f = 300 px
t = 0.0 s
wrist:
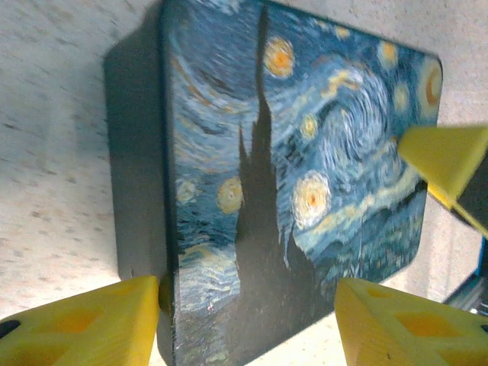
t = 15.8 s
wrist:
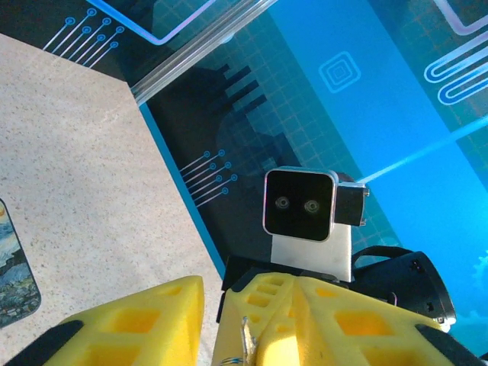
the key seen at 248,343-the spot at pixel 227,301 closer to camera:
The key seen at 248,343
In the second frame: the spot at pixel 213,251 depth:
31 inches
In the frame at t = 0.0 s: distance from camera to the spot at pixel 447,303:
20 inches
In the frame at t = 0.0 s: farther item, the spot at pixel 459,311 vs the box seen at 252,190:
The box seen at 252,190
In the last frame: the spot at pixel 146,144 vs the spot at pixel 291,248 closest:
The spot at pixel 291,248
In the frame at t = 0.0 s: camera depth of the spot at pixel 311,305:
5 inches
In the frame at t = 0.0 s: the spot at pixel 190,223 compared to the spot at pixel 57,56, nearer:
The spot at pixel 190,223
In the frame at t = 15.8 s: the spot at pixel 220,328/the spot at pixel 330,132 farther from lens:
The spot at pixel 330,132
